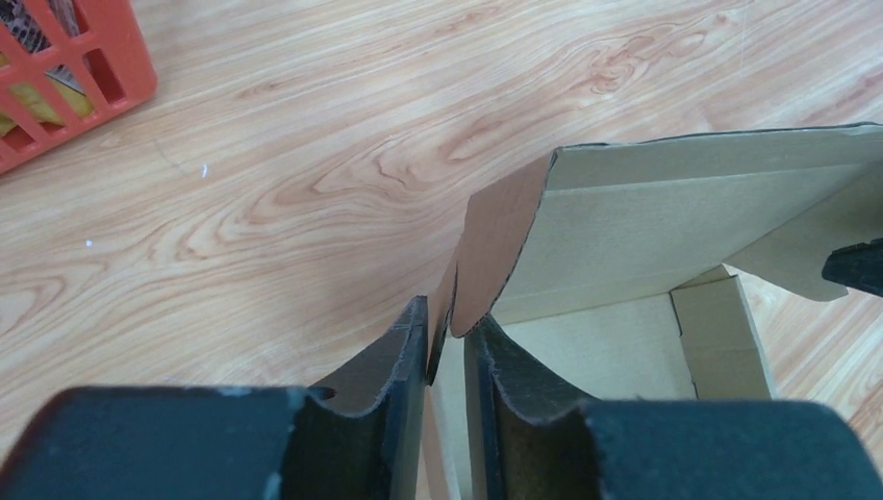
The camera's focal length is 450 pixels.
Is the gripper's aim off the box at (x=666, y=208) by no more than 44 mm? Write 1 for yes and 0 for no.
0
The box at (x=666, y=208) — how far ahead of the fingertips along the approach axis?
Around 28 mm
